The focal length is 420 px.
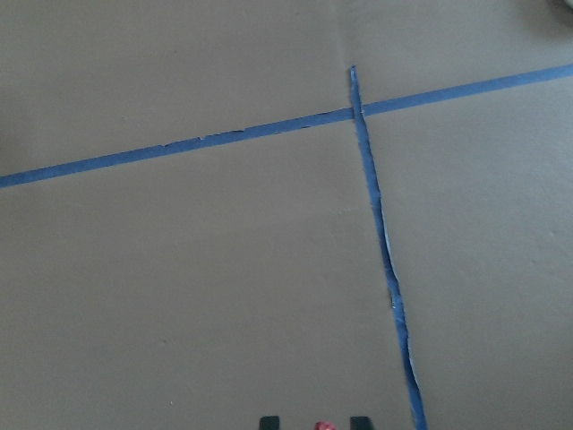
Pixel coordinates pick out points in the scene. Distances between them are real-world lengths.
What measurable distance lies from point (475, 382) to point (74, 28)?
1.475ft

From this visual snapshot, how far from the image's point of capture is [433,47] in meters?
0.357

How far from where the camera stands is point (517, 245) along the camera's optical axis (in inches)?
13.74

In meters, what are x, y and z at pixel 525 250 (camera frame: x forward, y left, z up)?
(0.349, -0.200, -0.028)

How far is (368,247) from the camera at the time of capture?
13.65 inches

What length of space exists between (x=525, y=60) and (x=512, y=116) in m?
0.052

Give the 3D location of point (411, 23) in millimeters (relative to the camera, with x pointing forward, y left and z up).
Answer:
(358, -107, 167)

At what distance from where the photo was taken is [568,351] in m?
0.345

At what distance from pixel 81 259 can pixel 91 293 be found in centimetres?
2.9

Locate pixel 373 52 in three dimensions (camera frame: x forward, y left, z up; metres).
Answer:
(0.356, -0.074, 0.141)

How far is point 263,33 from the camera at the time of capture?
1.167 ft

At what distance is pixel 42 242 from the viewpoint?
1.129ft

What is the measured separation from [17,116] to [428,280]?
1.217ft

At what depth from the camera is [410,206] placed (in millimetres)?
349

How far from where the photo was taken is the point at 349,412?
34.0 cm

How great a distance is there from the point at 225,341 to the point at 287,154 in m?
0.163

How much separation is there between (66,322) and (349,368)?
235mm

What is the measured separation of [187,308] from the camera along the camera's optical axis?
1.121 ft
